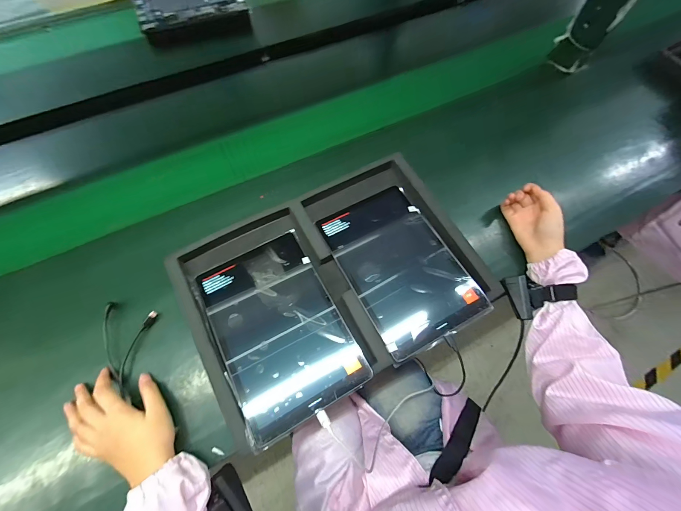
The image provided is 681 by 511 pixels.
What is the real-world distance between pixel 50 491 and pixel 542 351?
2.251 ft

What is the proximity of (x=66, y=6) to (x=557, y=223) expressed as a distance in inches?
25.31

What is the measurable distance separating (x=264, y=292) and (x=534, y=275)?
431mm

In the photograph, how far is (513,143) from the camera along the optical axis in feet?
2.749

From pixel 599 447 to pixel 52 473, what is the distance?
25.79 inches

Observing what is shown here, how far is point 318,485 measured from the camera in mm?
489

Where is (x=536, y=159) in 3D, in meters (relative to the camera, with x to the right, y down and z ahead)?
(0.543, -0.266, 0.795)

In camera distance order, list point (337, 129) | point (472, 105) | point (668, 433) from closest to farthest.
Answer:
point (668, 433) < point (472, 105) < point (337, 129)

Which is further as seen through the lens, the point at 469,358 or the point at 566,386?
the point at 469,358

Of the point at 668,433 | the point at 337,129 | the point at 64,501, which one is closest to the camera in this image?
the point at 668,433

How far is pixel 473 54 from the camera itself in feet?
2.699

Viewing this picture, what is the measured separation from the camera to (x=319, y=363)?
0.391 m

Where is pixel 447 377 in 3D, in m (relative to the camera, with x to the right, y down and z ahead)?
(0.426, 0.485, 1.142)

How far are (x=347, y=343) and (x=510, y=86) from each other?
82.0cm

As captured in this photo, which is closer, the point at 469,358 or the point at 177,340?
the point at 177,340

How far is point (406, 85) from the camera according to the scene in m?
1.028

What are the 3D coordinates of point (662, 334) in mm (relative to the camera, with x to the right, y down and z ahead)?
(1354, 331, 1212)

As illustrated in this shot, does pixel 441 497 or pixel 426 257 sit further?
pixel 426 257

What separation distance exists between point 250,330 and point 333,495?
320 mm

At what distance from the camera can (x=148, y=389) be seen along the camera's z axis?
384 millimetres

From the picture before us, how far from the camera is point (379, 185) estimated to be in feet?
1.712

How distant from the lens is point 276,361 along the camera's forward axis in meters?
0.390

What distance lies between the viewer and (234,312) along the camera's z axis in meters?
0.419
